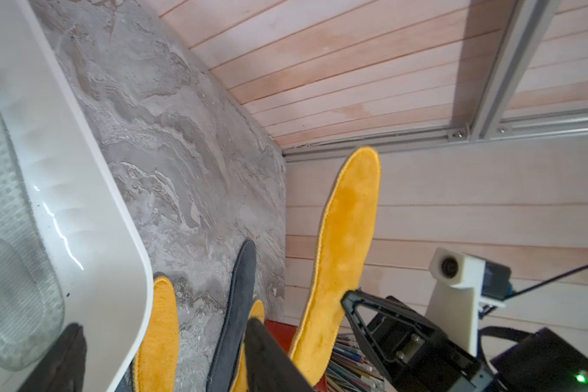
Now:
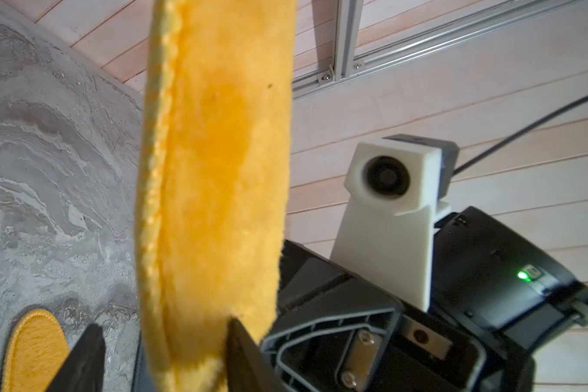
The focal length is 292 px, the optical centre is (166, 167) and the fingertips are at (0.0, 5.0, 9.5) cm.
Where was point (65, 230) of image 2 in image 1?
[187, 222]
